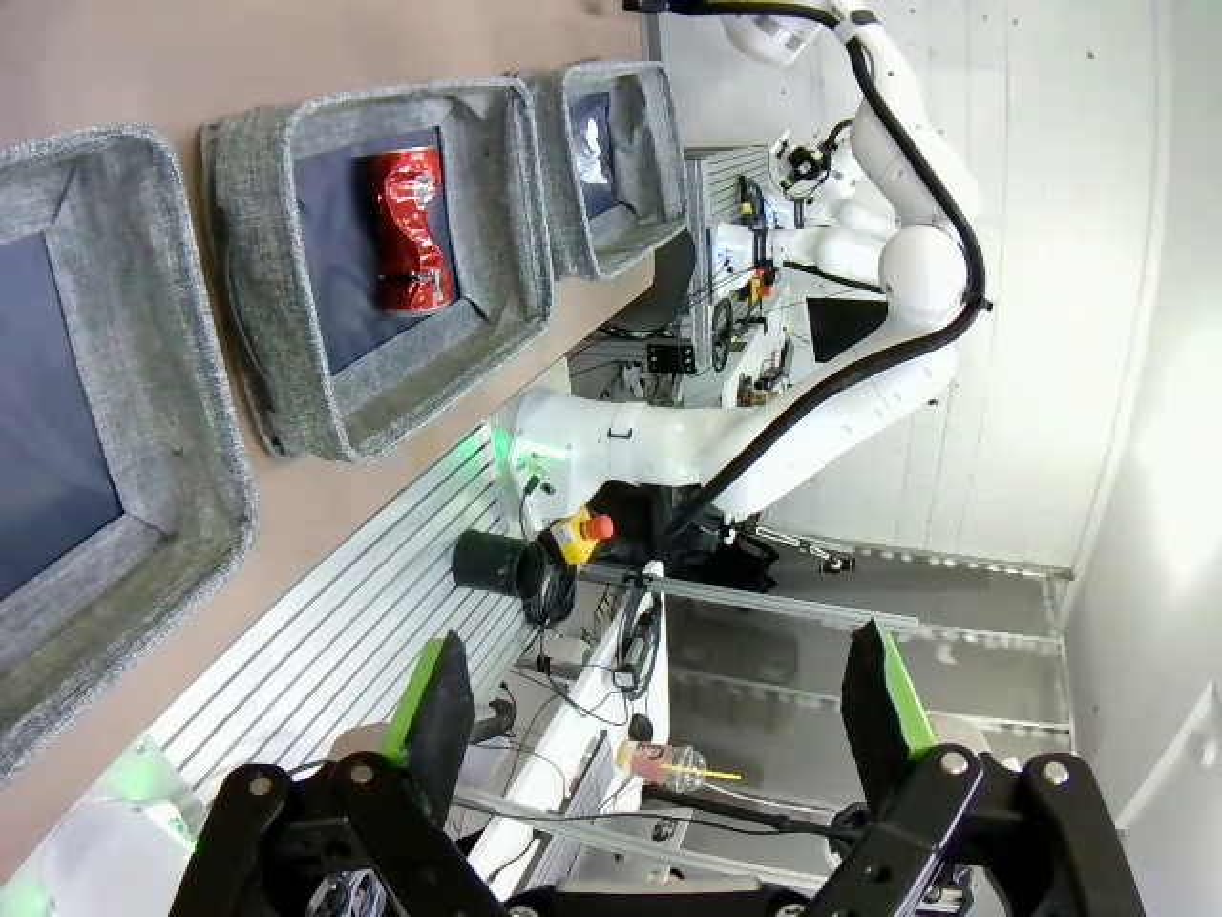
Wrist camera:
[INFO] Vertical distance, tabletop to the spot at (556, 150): 2.3 inches
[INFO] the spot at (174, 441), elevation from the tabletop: 0.9 inches
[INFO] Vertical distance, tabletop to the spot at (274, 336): 1.8 inches
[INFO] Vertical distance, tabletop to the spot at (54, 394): 0.0 inches
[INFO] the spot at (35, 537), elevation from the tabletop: 0.0 inches
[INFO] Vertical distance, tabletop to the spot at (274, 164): 3.1 inches
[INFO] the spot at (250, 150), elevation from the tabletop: 2.2 inches
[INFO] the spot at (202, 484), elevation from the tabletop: 1.7 inches
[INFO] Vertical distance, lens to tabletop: 14.3 inches
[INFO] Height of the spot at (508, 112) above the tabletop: 2.3 inches
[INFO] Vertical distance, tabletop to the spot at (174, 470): 0.8 inches
